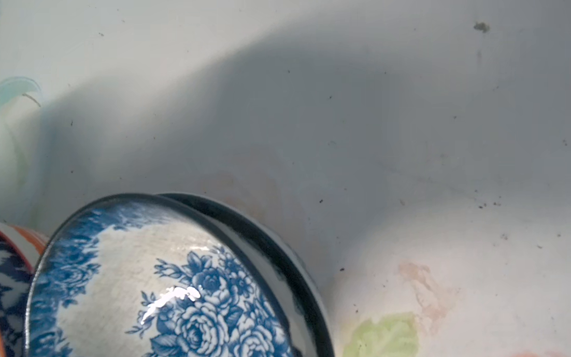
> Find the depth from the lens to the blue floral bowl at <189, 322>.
Maybe 15.3cm.
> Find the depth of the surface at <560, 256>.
Maybe 12.9cm.
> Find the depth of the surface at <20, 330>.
Maybe 13.2cm.
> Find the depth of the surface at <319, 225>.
Maybe 16.8cm.
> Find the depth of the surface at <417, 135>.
Maybe 15.2cm.
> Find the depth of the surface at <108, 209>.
Maybe 12.5cm.
